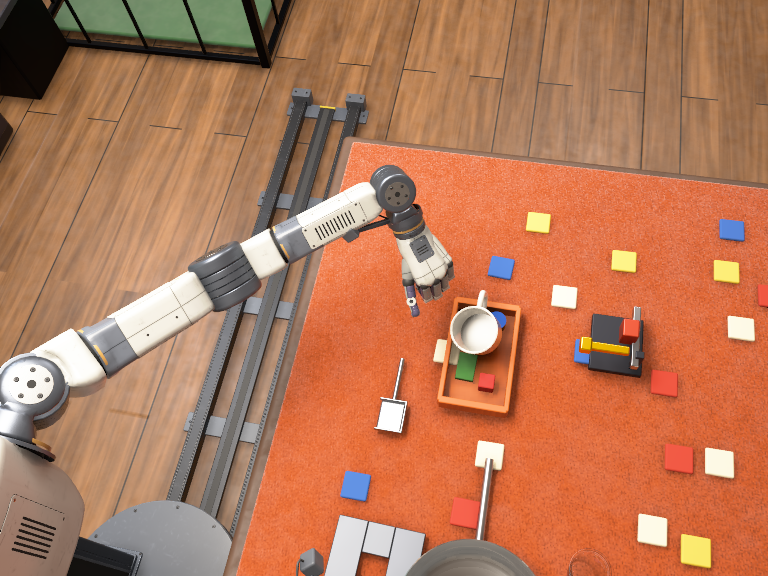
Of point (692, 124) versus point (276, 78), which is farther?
point (276, 78)

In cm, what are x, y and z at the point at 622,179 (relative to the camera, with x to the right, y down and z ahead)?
(53.2, -24.2, 161.7)

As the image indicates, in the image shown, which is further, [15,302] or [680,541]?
[15,302]

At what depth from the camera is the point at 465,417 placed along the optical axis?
1.39m

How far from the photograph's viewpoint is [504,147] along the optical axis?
8.577ft

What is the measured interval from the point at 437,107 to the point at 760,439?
1753 mm

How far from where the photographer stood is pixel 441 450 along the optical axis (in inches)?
53.82

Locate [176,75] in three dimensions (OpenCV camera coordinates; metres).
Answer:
(-0.826, -0.846, 2.889)

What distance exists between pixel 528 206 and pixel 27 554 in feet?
3.77

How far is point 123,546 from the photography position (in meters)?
1.81

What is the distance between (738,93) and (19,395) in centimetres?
258.8

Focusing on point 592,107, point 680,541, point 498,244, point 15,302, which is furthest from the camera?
point 592,107

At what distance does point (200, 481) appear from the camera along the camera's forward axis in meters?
2.13

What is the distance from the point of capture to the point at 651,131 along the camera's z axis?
2.60 metres

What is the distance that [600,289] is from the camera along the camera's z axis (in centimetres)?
149.7

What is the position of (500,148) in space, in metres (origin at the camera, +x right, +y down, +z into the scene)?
(0.420, -0.502, 2.613)

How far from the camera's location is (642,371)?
4.628 ft

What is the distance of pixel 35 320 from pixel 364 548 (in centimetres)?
164.1

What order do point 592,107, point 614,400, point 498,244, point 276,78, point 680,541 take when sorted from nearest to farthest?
point 680,541
point 614,400
point 498,244
point 592,107
point 276,78

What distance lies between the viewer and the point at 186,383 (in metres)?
2.28

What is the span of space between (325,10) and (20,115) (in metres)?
1.28

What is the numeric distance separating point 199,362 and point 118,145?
0.98 m

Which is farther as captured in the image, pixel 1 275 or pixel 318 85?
pixel 318 85
